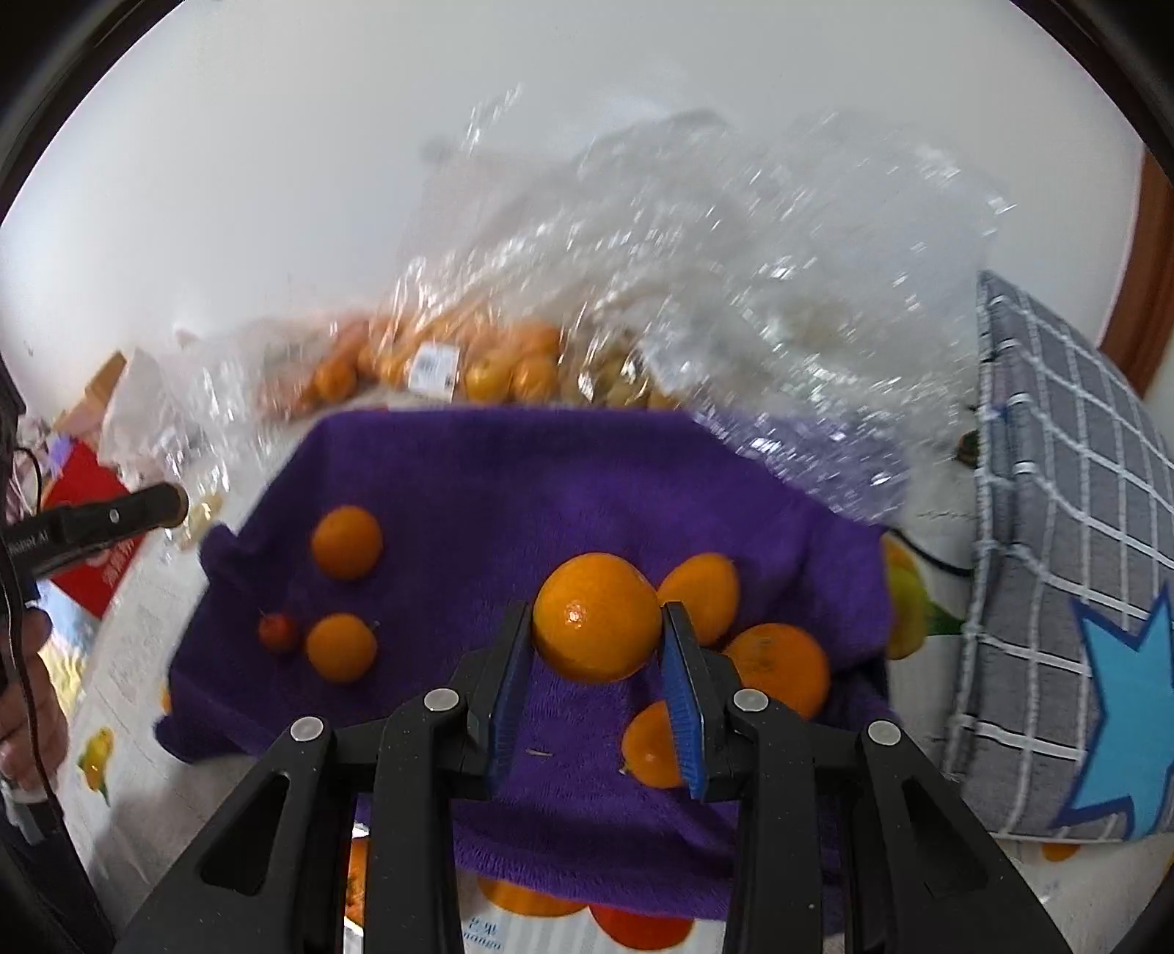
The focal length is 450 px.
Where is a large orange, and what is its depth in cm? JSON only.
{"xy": [596, 614], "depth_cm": 10.5}
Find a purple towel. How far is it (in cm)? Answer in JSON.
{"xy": [483, 501], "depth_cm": 24.5}
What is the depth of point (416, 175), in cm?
28.1
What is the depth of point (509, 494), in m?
0.245
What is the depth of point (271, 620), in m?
0.185
